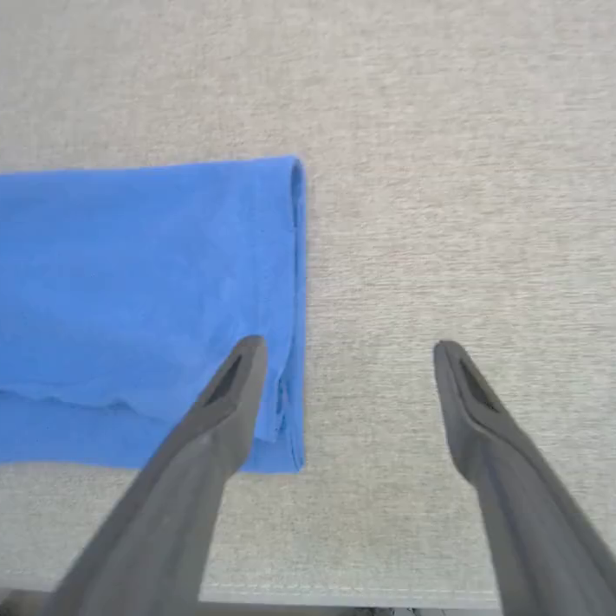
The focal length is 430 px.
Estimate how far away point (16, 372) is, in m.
0.186
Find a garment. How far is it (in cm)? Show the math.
Pixel: (19, 310)
Endpoints: (42, 172), (42, 460)
Span in pixels = 460 - 172 = 288 px
Actual span: about 13.1 cm
Depth = focal length * actual span / span in pixels = 430 * 13.1 / 288 = 19.6 cm
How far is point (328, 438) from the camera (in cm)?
18.0
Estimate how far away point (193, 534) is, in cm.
6.8
